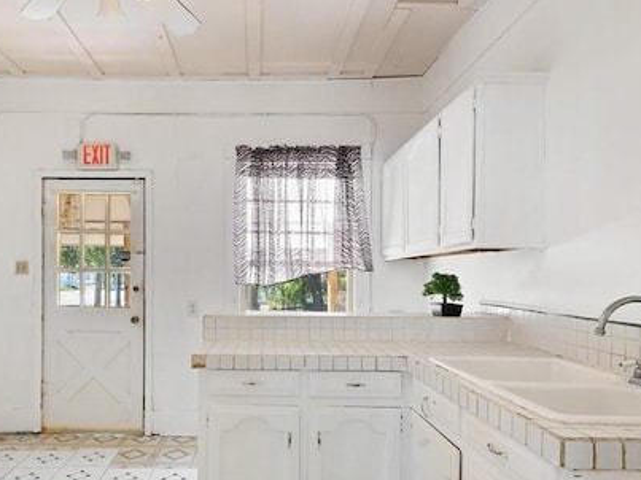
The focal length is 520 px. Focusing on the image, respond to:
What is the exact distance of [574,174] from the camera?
7.27ft

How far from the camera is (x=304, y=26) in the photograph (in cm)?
325

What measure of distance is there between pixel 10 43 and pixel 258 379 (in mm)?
2829

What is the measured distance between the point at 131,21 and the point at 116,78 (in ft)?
3.49

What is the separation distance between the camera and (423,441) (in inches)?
79.8

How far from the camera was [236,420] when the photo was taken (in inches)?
84.5

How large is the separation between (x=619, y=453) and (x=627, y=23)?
151 centimetres

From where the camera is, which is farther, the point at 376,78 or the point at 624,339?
the point at 376,78

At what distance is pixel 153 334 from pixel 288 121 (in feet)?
6.43

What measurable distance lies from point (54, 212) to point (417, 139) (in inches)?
108

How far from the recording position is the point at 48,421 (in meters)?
3.69

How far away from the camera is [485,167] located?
238 centimetres

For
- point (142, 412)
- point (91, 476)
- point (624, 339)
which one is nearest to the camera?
point (624, 339)

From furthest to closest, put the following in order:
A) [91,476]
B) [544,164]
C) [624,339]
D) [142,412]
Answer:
[142,412], [91,476], [544,164], [624,339]

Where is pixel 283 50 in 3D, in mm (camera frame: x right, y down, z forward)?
(-262, -1275, 3565)

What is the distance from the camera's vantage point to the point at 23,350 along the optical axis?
145 inches

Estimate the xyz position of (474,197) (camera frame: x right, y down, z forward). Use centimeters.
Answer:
(66, -18, 237)

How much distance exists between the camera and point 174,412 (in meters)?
3.79

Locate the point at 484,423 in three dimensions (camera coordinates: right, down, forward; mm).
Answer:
(467, 534, 1530)

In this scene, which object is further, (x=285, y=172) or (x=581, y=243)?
(x=285, y=172)

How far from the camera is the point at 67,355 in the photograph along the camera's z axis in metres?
3.74

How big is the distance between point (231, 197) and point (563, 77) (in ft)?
7.78

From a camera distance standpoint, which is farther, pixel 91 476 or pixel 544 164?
pixel 91 476
